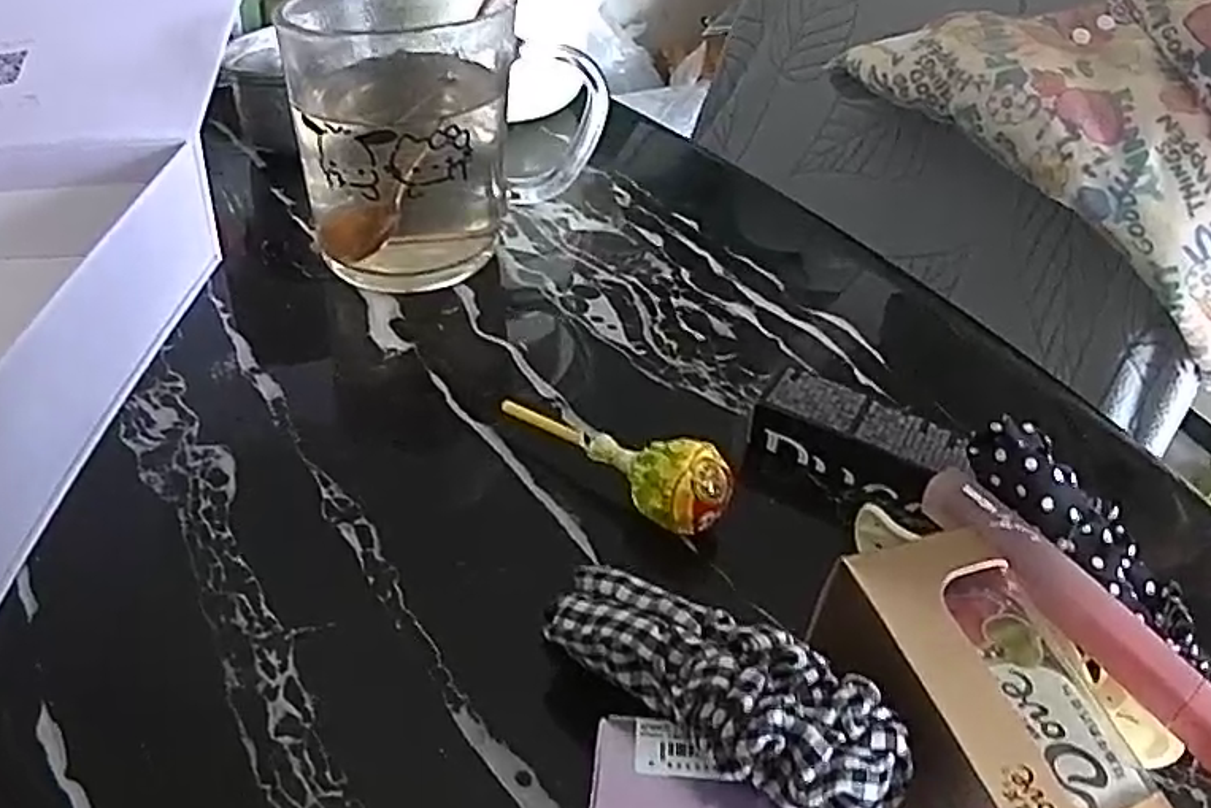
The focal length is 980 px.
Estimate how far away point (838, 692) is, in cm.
19.4
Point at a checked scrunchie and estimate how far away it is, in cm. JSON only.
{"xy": [811, 737], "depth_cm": 18.7}
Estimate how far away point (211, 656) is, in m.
0.254
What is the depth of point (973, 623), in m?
0.205
